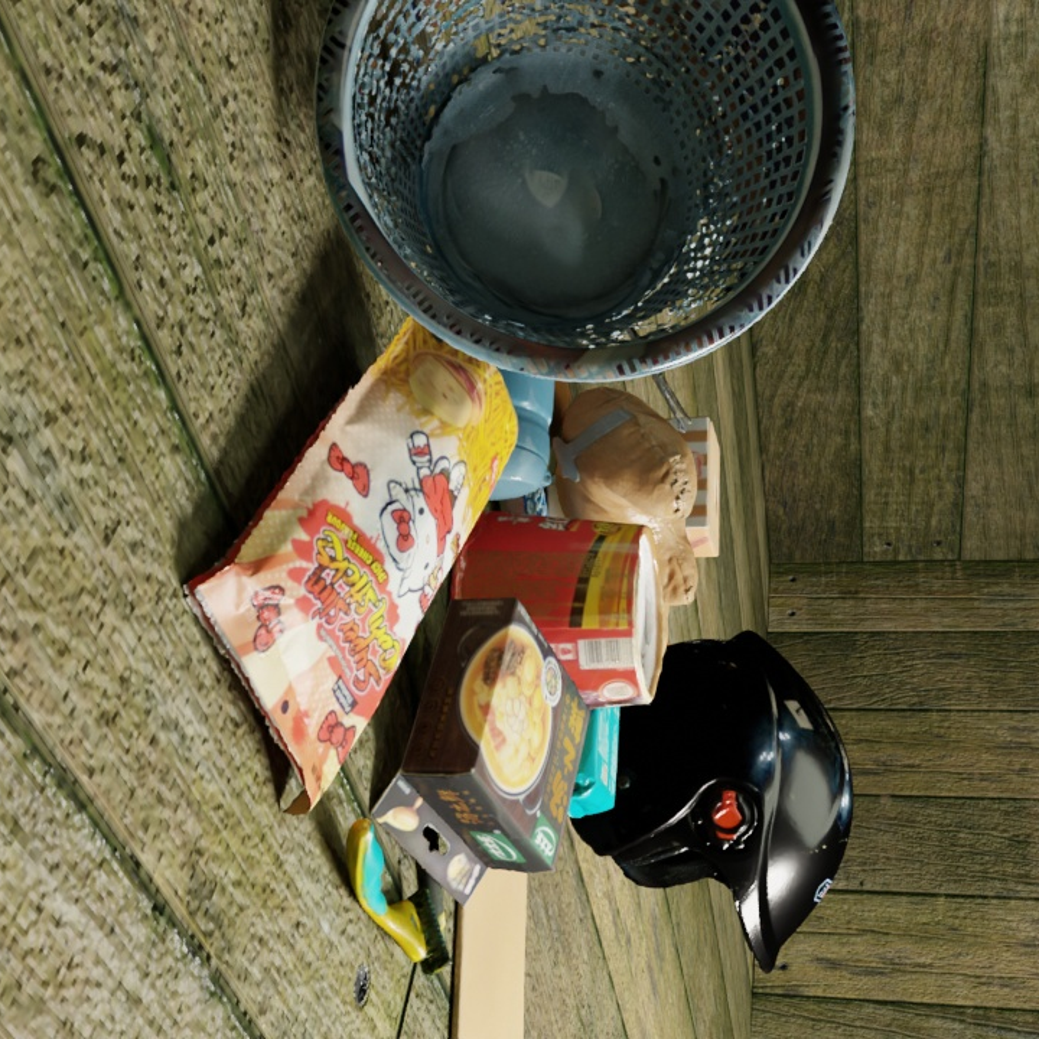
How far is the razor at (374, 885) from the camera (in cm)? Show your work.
Edge pixels: (346, 849), (448, 954)
Actual size parallel to the image plane ≈ 6.8 cm
Size in the image = √((448 − 346)² + (954 − 849)²) = 146 px
Focal length ≈ 1320 px
Distance from the camera = focal length × actual size / size in the image = 1320 × 6.8 / 146 = 61.5 cm
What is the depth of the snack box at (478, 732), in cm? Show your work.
Edge pixels: (541, 632), (445, 888)
Actual size parallel to the image plane ≈ 14.3 cm
Size in the image = √((541 − 445)² + (888 − 632)²) = 273 px
Distance from the camera = focal length × actual size / size in the image = 1320 × 14.3 / 273 = 69.1 cm
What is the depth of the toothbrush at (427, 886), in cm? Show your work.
Edge pixels: (416, 701), (450, 959)
Actual size parallel to the image plane ≈ 13.7 cm
Size in the image = √((450 − 416)² + (959 − 701)²) = 260 px
Distance from the camera = focal length × actual size / size in the image = 1320 × 13.7 / 260 = 69.6 cm
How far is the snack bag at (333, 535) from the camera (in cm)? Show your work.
Edge pixels: (515, 415), (283, 805)
Actual size parallel to the image plane ≈ 19.3 cm
Size in the image = √((515 − 283)² + (805 − 415)²) = 454 px
Distance from the camera = focal length × actual size / size in the image = 1320 × 19.3 / 454 = 56.1 cm
